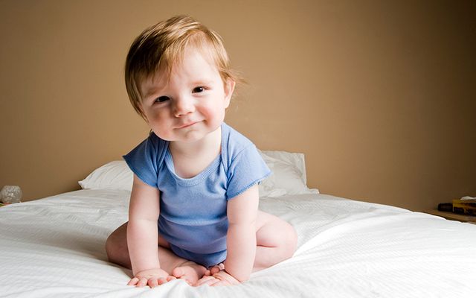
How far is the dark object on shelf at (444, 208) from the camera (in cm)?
326.2
